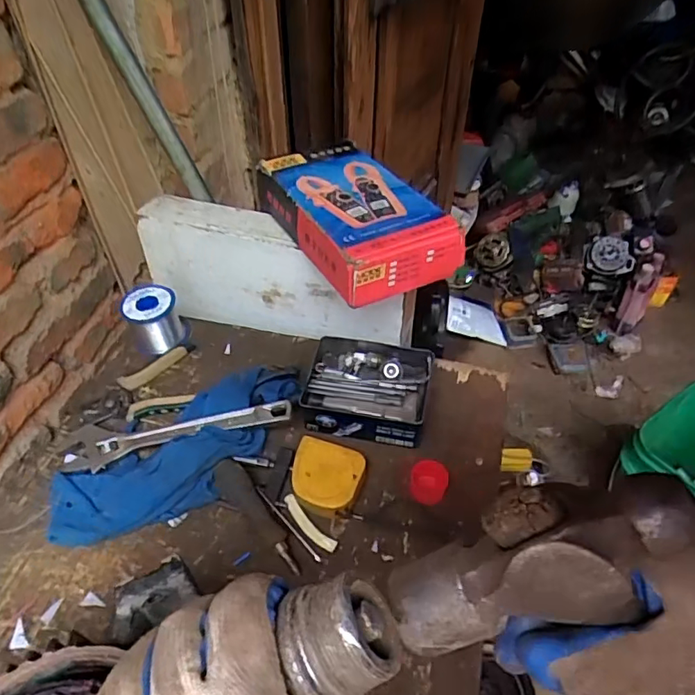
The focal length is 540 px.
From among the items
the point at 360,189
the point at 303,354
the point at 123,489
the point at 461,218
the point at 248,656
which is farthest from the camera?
the point at 461,218

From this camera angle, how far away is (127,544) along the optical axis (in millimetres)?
499

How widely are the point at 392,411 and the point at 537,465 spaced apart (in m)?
0.806

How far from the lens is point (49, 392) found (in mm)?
754

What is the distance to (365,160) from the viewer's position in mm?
608

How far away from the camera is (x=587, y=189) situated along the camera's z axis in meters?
1.238

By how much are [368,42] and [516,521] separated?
1.920ft

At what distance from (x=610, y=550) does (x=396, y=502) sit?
335 millimetres

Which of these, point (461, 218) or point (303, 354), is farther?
point (461, 218)

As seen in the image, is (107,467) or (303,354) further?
(303,354)

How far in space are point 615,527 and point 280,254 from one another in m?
0.484

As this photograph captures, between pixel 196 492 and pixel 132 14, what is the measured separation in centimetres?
45.8

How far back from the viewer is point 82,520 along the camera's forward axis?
0.487 metres

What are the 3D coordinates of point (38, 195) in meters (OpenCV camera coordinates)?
(-0.363, -0.178, 0.638)

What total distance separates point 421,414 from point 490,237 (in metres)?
0.865

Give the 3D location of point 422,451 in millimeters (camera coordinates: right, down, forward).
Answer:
(78, 107, 562)

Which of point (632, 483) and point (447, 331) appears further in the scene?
point (447, 331)

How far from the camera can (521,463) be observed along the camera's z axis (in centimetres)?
121.9

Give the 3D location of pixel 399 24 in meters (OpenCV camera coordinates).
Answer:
(0.056, -0.343, 0.577)

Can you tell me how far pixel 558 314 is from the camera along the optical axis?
53.10 inches

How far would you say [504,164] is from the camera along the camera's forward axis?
3.982 ft

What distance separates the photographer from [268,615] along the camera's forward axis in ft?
0.671

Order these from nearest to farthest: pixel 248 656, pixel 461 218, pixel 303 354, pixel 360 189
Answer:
pixel 248 656 < pixel 360 189 < pixel 303 354 < pixel 461 218
